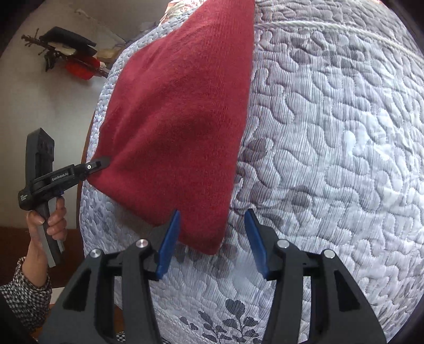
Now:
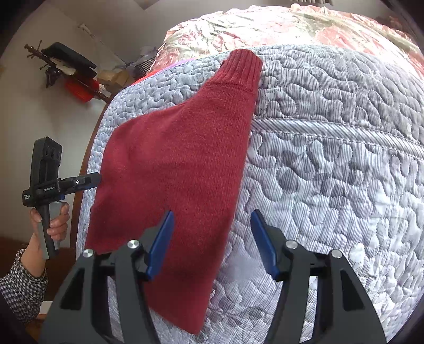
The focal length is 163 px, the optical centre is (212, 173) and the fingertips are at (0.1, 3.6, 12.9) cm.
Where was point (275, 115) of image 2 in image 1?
[280, 18]
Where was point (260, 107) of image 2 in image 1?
[267, 15]
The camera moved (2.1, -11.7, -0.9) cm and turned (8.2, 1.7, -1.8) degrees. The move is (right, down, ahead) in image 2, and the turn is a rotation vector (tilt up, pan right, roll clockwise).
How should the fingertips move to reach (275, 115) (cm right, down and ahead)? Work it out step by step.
Same point in image 1: (280, 18)
Lens distortion: too large to triangulate
Depth: about 16.3 cm
Right of the camera: about 7.0 cm
Down from the camera: about -6.5 cm
From the fingertips = (right, down, depth) - fingertips = (7.0, -6.5, 16.3) - (0.1, 3.6, 12.9) = (6.9, -10.1, 3.4) cm
Would closing now pinch that exact spot? no
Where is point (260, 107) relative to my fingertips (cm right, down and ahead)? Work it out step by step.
Same point in image 1: (267, 15)
Lens distortion: too large to triangulate
Depth: about 17.3 cm
Right of the camera: about 5.6 cm
Down from the camera: about -7.8 cm
From the fingertips = (right, down, depth) - fingertips = (5.6, -7.8, 17.3) - (0.1, 3.6, 12.9) = (5.5, -11.4, 4.4) cm
Would closing now pinch that exact spot? no
